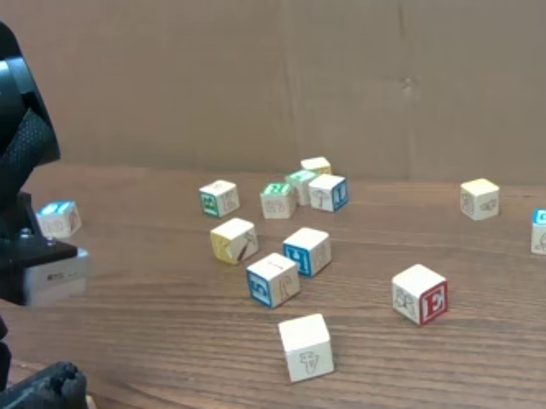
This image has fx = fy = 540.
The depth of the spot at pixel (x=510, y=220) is 510 millimetres.
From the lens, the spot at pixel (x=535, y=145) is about 554 millimetres away.
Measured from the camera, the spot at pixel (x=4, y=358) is 288 millimetres away.
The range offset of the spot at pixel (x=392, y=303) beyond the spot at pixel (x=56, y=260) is 105 millimetres.
